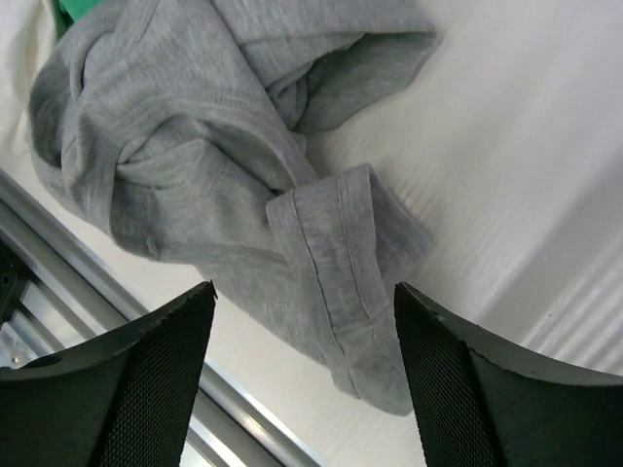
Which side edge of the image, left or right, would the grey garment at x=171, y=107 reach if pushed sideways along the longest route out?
right
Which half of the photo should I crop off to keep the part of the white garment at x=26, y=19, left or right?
right
